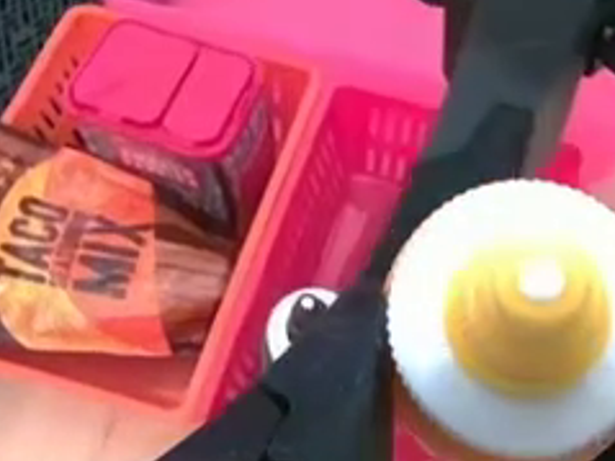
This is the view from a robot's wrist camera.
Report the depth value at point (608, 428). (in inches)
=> 2.9
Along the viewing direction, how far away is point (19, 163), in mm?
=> 336
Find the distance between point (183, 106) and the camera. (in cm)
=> 30.6
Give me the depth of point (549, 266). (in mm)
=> 73
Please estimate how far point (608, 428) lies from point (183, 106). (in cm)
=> 25.0
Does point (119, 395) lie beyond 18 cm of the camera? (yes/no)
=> yes
